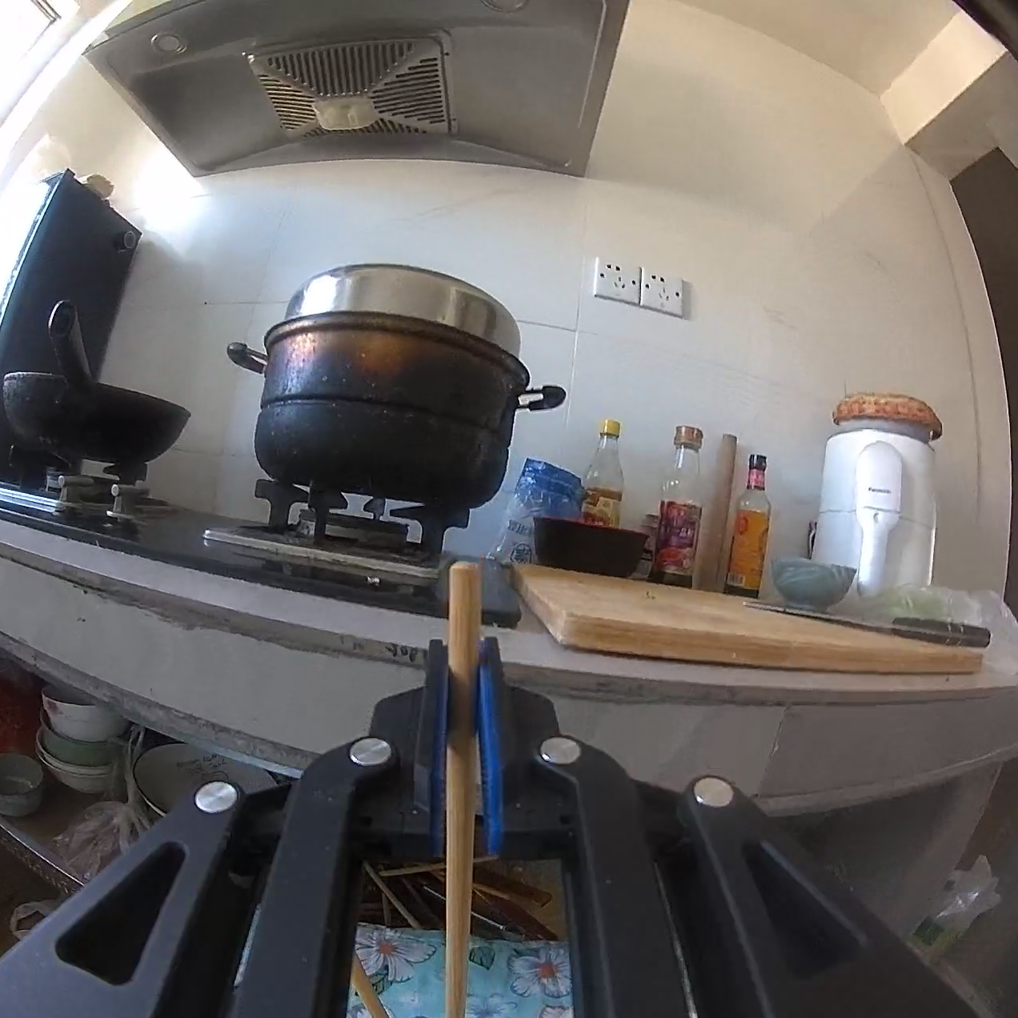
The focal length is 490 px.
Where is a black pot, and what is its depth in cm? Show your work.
Location: (389, 406)
Edges: (378, 496), (404, 316)
Size in pixels = sqrt((404 - 378)^2 + (496 - 316)^2) = 182 px
True size: about 15.3 cm
Distance from the camera = focal length * true size / size in pixels = 490 * 15.3 / 182 = 41.2 cm
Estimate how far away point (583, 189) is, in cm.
74.0
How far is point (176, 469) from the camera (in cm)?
80.0
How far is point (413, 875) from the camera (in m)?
0.416
